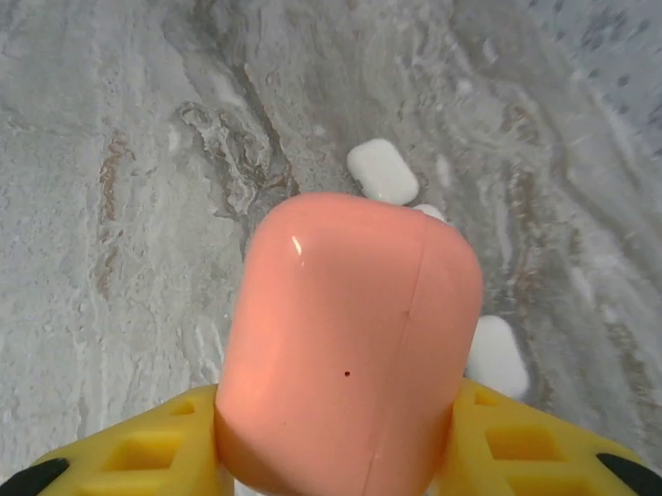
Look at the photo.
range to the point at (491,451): 0.070m
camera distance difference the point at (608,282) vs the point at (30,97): 0.085m
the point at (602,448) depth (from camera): 0.064m
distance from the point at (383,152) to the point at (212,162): 0.132m
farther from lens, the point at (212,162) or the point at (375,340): The point at (212,162)
